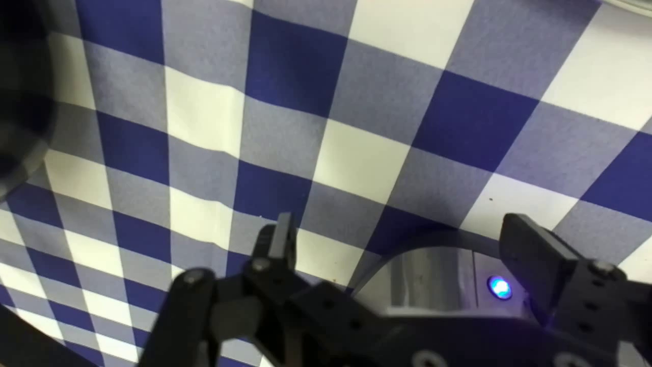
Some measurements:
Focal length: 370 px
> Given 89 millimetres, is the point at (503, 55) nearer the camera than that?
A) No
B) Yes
A
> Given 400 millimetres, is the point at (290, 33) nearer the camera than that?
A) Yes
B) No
A
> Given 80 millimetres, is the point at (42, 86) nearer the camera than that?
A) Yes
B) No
B
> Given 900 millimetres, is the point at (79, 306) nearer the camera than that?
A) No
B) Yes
B
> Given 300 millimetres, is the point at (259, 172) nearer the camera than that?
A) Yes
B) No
A
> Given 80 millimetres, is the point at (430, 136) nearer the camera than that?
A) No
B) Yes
A
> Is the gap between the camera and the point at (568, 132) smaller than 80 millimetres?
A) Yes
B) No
B
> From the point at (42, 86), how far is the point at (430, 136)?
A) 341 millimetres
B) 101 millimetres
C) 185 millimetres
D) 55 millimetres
C
